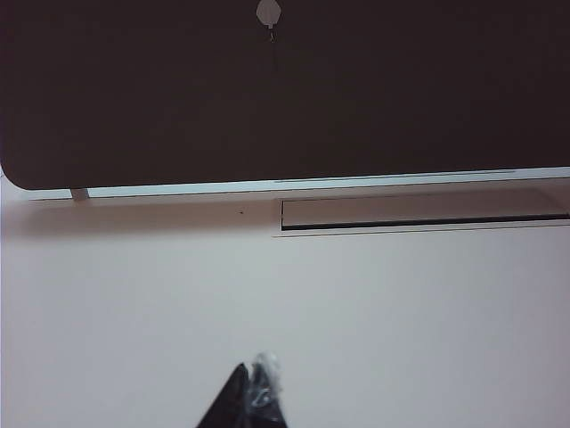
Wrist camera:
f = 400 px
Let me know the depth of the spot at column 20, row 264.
The camera is separated from the spot at column 20, row 264 by 482 millimetres.
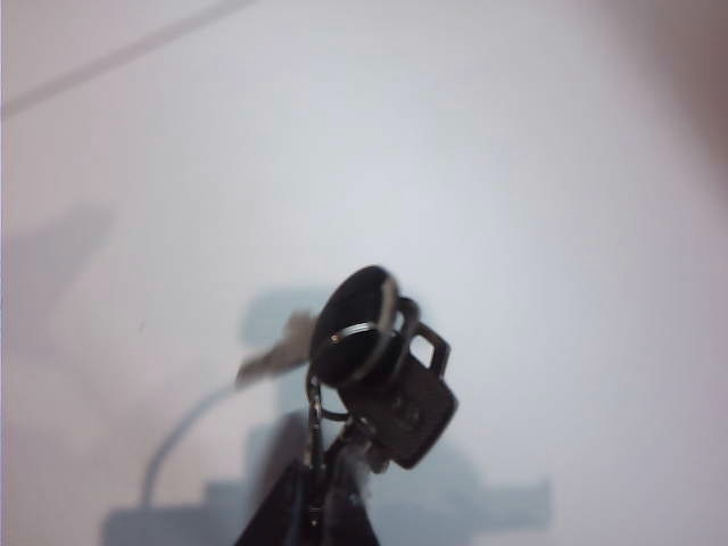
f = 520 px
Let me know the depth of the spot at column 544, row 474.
The camera is separated from the spot at column 544, row 474 by 241 millimetres.
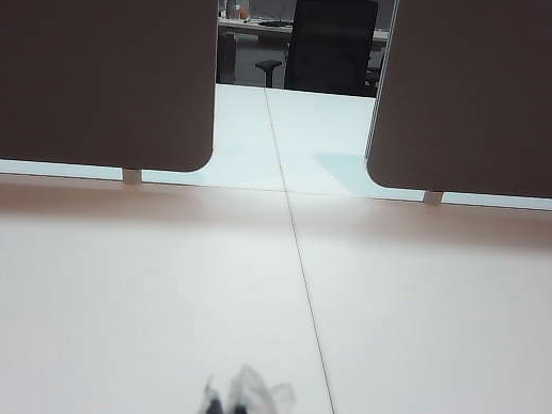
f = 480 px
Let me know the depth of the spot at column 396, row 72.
The camera is separated from the spot at column 396, row 72 by 572 millimetres.
